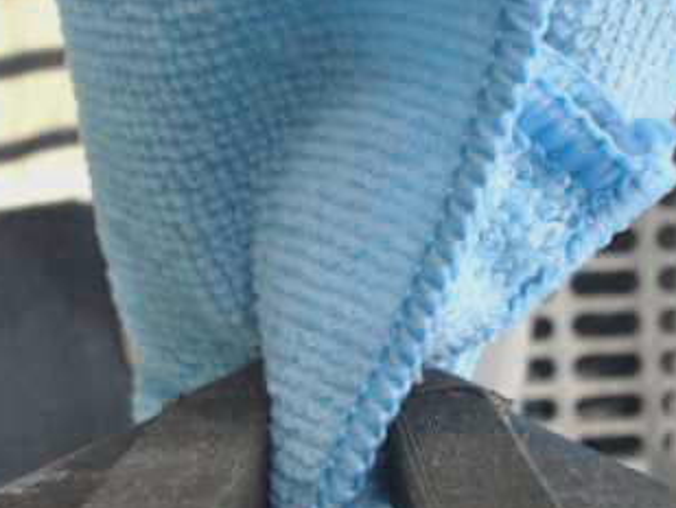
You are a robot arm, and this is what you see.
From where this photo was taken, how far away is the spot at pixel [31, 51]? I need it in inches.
12.5 in

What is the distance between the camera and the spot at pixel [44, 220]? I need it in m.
0.320 m

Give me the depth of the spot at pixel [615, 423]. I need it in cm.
45.7 cm

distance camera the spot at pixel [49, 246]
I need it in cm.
31.9 cm

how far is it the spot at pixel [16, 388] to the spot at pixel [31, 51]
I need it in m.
0.076 m

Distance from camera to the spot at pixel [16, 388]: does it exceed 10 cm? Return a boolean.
True

